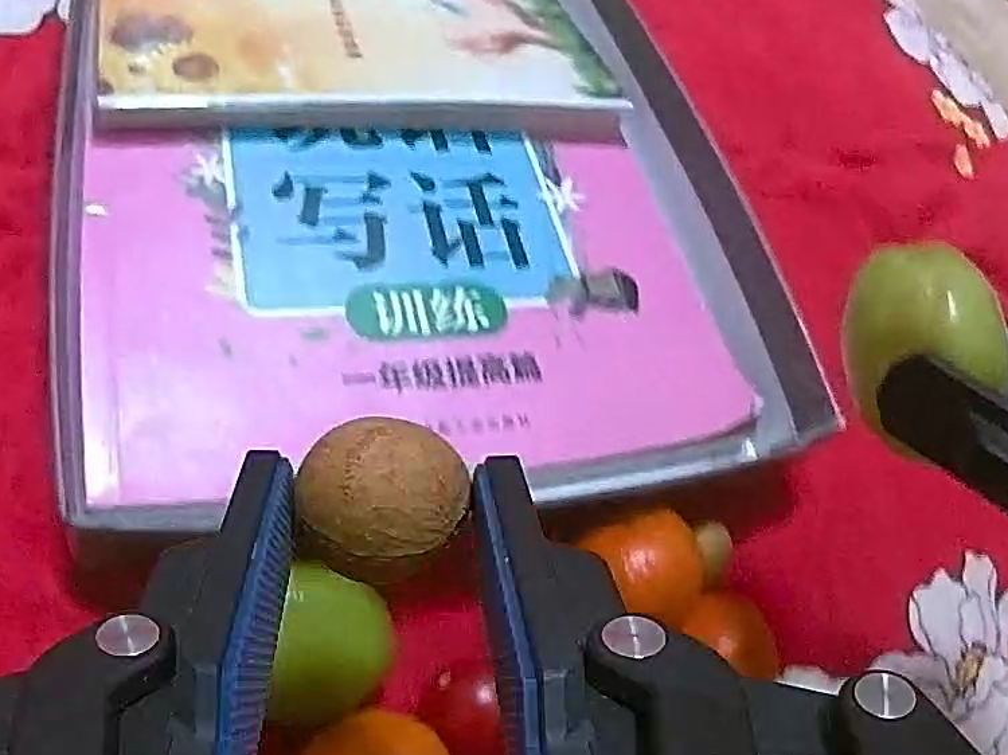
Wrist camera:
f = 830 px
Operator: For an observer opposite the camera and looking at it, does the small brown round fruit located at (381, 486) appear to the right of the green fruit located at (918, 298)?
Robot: yes
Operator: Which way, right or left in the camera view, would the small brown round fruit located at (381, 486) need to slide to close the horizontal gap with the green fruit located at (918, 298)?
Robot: right
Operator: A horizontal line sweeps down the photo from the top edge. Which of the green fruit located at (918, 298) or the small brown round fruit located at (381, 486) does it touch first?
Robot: the green fruit
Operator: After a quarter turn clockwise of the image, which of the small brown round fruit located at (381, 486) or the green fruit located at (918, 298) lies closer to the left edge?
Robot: the small brown round fruit
